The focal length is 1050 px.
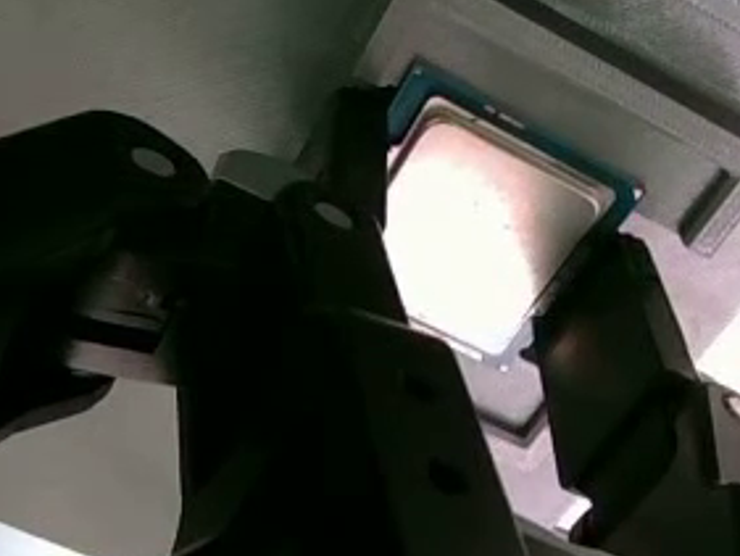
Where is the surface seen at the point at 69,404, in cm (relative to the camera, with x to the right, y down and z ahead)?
(-3.2, 1.4, 11.3)

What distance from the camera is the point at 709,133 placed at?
0.460 ft

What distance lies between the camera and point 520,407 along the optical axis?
16.7 cm

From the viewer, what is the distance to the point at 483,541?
7.7 cm

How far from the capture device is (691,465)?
11.1cm

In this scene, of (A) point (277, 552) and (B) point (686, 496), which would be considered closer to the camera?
(A) point (277, 552)

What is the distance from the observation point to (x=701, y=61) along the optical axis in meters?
0.145

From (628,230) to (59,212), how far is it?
0.087 meters

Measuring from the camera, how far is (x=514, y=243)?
0.486 ft

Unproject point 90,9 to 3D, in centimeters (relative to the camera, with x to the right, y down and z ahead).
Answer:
(-3.9, -3.8, 14.7)

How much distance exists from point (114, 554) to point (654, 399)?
122 mm

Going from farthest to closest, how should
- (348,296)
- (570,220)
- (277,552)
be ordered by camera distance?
(570,220) > (348,296) > (277,552)

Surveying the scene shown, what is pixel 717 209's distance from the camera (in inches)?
5.72

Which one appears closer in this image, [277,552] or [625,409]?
[277,552]

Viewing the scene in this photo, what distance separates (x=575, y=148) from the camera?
14.3 centimetres

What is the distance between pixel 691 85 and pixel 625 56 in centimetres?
1.1

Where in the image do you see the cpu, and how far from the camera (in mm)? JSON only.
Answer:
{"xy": [488, 217], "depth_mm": 146}

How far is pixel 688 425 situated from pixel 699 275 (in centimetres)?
5.1
